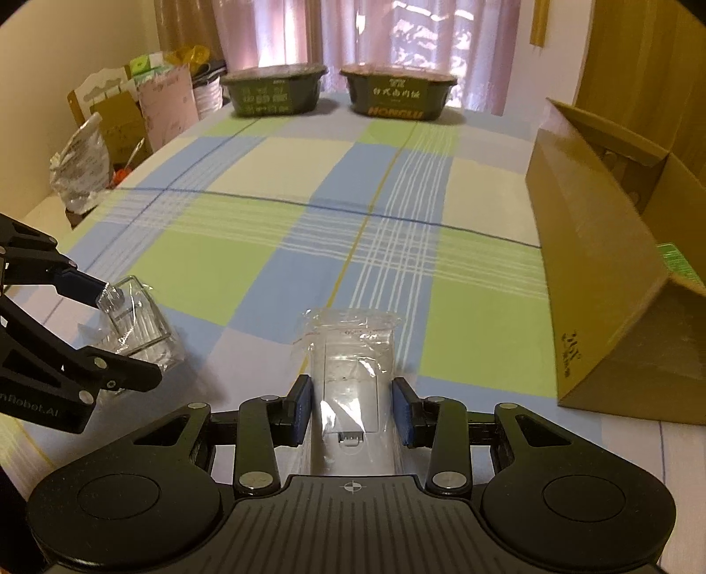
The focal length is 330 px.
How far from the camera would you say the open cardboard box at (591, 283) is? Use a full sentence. The camera sees the open cardboard box at (591, 283) at a depth of 17.4 centimeters.
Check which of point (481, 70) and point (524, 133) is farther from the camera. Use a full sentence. Comparing how far point (481, 70) and point (524, 133) are from the camera, the farther is point (481, 70).
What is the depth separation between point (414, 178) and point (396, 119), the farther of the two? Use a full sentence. Point (396, 119) sits deeper in the scene than point (414, 178), by 13.4 centimeters.
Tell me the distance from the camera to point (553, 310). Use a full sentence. From the viewpoint of this photo, point (553, 310) is 24.0 centimeters away.
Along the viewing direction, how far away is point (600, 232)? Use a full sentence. The distance from the camera to point (600, 232) comes out to 16.5 centimeters.
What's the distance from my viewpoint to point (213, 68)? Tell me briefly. In camera coordinates, point (213, 68) has a depth of 114.1 centimeters.
